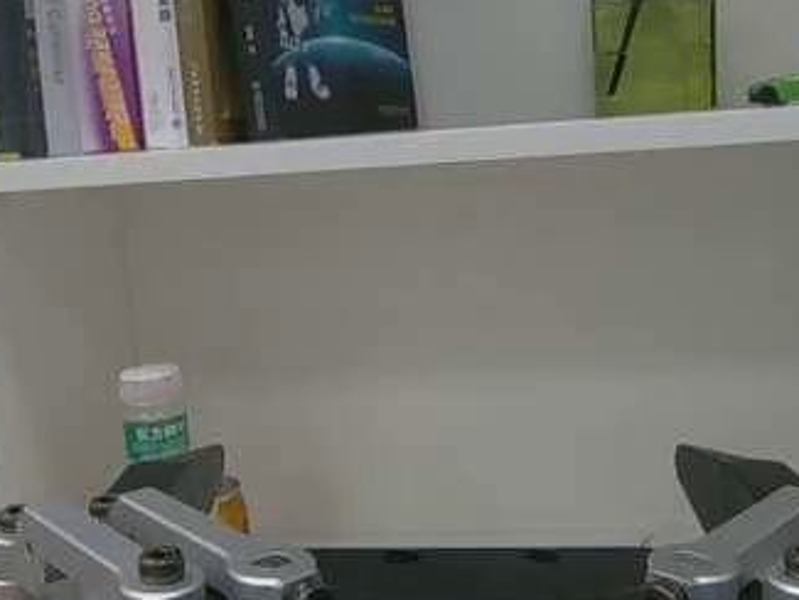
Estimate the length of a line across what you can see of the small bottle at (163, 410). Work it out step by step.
Physical size ≈ 3.7 cm
Edge pixels: (126, 415), (185, 408)
Size in the image = √((185 - 126)² + (415 - 408)²) = 59 px
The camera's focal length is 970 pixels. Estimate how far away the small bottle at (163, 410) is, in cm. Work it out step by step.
Depth = focal length · physical size / size in the image = 970 · 3.7 / 59 = 60.8 cm
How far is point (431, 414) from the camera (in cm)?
81.1
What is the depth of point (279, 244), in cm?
80.9
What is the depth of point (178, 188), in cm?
71.5
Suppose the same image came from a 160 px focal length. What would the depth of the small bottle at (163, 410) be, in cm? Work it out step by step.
Depth = focal length · physical size / size in the image = 160 · 3.7 / 59 = 10.0 cm
